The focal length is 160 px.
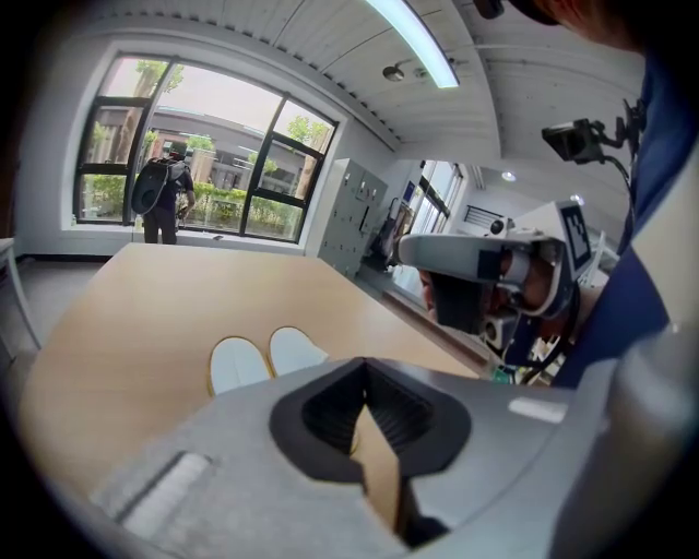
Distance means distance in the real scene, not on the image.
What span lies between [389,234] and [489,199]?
480.7cm

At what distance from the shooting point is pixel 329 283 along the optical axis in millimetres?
733

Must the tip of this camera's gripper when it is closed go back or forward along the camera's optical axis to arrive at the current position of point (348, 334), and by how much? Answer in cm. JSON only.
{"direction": "forward", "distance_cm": 33.4}

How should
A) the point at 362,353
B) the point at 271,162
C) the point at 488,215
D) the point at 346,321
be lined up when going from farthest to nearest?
the point at 488,215 → the point at 271,162 → the point at 346,321 → the point at 362,353

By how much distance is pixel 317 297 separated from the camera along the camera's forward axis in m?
0.581

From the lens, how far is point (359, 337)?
17.54 inches

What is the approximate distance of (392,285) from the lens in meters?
2.876

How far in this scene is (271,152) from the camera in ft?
5.791

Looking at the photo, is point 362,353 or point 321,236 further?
point 321,236

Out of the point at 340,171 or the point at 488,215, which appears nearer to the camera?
the point at 340,171

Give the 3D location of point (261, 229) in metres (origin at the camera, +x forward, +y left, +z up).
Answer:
(2.233, 1.441, 0.708)

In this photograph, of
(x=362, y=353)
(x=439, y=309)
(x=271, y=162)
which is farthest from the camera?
(x=271, y=162)

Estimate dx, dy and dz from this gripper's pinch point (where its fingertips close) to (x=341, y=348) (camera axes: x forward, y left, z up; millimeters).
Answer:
(271, 46, -125)

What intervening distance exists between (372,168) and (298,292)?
2.818 m

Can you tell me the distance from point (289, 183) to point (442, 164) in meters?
4.352

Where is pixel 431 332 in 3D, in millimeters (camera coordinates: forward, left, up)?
(1883, -937, -701)

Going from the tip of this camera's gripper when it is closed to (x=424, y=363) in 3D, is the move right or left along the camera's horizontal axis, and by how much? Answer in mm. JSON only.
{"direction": "right", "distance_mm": 186}

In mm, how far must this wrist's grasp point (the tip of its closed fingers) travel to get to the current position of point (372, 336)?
383

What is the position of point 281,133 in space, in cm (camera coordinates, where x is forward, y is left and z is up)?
(169.5, 102.9, 194.8)

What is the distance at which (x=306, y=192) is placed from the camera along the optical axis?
2382 millimetres

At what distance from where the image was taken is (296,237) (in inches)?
103.93

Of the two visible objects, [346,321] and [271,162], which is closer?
[346,321]

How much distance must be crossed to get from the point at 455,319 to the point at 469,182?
6887 millimetres

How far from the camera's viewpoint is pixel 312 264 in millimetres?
893

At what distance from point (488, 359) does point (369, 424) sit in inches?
80.90

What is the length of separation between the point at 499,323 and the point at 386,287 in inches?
113.48

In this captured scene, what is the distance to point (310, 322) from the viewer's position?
0.438 m
